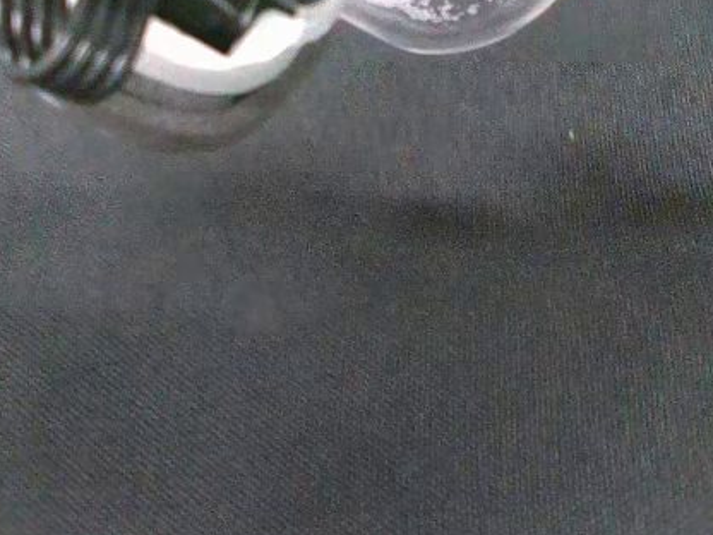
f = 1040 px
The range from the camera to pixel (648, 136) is 16.3 centimeters.
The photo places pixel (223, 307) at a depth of 14.9 centimeters.
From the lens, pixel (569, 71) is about 17.2 centimeters away.
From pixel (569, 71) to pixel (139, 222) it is 7.4 centimeters.
